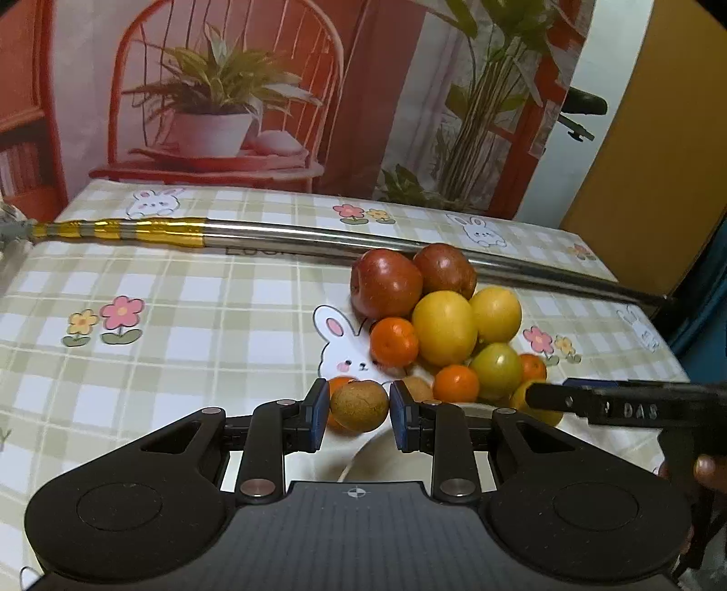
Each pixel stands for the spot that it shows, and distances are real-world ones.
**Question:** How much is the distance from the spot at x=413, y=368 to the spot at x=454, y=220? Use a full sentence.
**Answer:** As the crow flies, the spot at x=413, y=368 to the spot at x=454, y=220 is 11.6 inches.

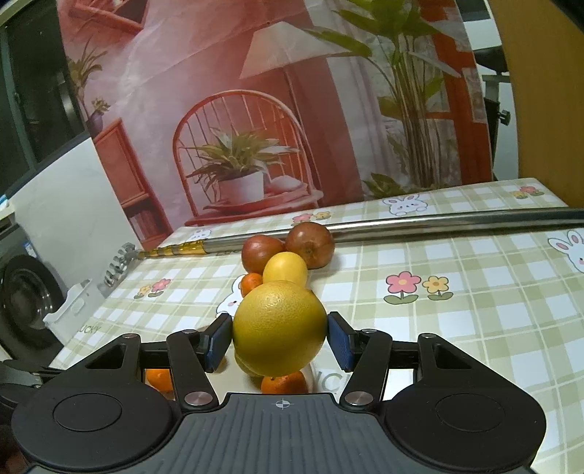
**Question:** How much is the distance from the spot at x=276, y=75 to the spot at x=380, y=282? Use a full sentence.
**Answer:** As the crow flies, the spot at x=276, y=75 to the spot at x=380, y=282 is 22.7 inches.

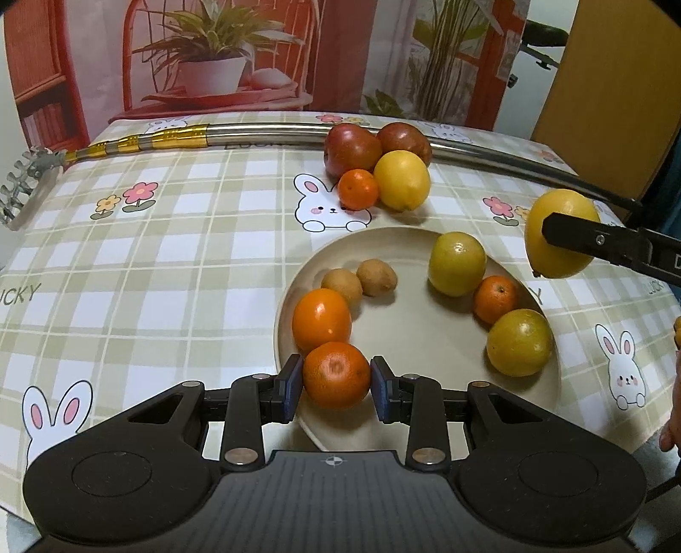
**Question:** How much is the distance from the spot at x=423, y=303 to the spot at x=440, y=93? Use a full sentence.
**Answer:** As the crow flies, the spot at x=423, y=303 to the spot at x=440, y=93 is 25.2 inches.

